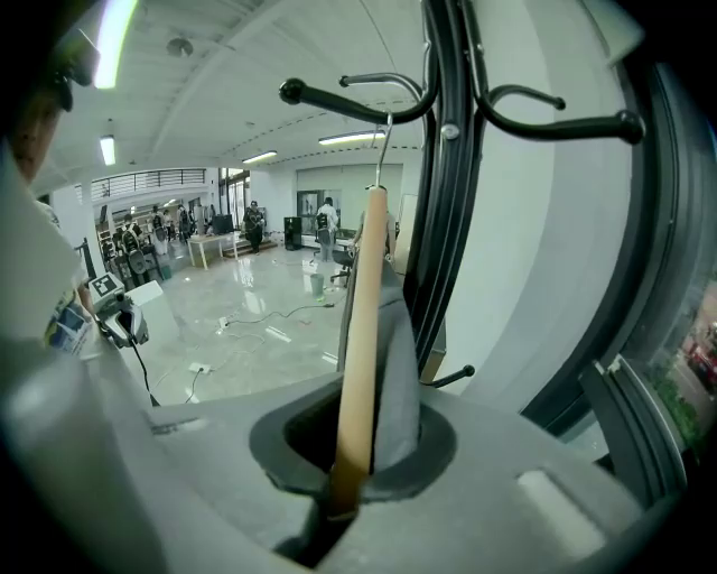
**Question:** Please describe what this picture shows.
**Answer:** The picture shows a wide-angle view from a gripper at a wooden hanger with a grey garment on a black coat rack, in a bright white room with a glossy floor and several people in the background.

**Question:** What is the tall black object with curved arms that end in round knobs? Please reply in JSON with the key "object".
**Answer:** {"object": "coat rack"}

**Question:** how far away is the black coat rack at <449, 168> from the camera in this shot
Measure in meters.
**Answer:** 0.10 meters.

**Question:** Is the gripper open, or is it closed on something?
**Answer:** The gripper is closed on a wooden hanger.

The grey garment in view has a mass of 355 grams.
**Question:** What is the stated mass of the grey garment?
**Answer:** The stated mass of the grey garment is 355 grams.

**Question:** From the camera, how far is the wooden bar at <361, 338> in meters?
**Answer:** 0.08 meters.

